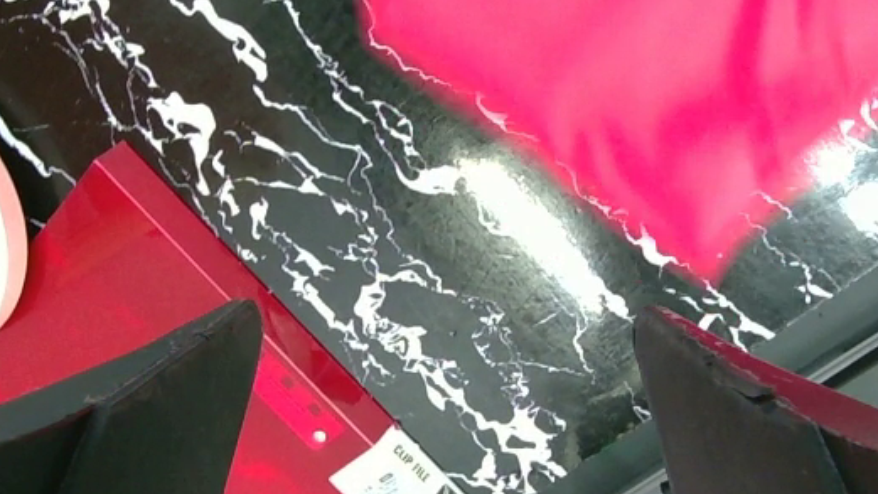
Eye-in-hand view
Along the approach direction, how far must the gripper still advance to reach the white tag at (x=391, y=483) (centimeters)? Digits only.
5.5

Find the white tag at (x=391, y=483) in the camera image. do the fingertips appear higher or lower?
higher

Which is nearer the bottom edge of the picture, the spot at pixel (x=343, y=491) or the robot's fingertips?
the spot at pixel (x=343, y=491)

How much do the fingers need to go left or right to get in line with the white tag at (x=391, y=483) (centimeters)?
left by 3.6

